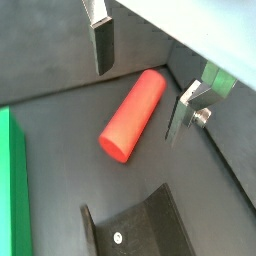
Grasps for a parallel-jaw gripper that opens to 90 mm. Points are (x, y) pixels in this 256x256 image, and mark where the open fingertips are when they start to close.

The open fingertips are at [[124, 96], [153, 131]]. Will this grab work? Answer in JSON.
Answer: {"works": true}

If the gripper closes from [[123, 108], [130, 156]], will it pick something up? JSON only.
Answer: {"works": false, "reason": "too_narrow"}

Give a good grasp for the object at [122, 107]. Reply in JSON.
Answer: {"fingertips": [[119, 104], [153, 126]]}

